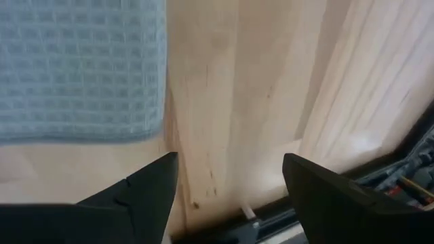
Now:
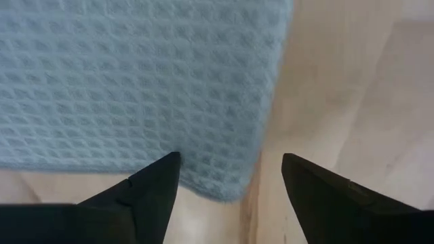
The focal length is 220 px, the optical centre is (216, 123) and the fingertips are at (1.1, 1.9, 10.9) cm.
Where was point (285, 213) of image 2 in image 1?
[207, 150]
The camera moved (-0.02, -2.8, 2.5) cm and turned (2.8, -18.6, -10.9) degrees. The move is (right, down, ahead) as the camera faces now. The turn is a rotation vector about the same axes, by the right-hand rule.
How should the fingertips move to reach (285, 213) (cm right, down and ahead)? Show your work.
Match in image 1: (207, 150)
Lens distortion: small
With the camera's turn undone = (207, 150) rotated by (-2.8, 18.6, 10.9) degrees = (274, 167)
Shift in y = 167 − 213 = -46 px
Pixels from centre = 167 − 123 = 44 px
Depth = (focal length × move down − pixels from centre × move ahead) ÷ shift = (220 × (-2.8) − 44 × 2.5) ÷ (-46) = (-616 − 110) ÷ (-46) = -726 ÷ (-46) = 15.8 cm
Right of the camera = (x − centre x) × depth ÷ focal length = (285 − 216) × 15.8 ÷ 220 = 5.0 cm
Down from the camera = (y − centre y) × depth ÷ focal length = (213 − 123) × 15.8 ÷ 220 = 6.5 cm
From the fingertips = (right, down, depth) − fingertips = (5.0, 6.5, 15.8) − (1.1, 1.9, 10.9) = (3.9, 4.6, 4.9) cm
Would the fingertips close on that exact spot? no
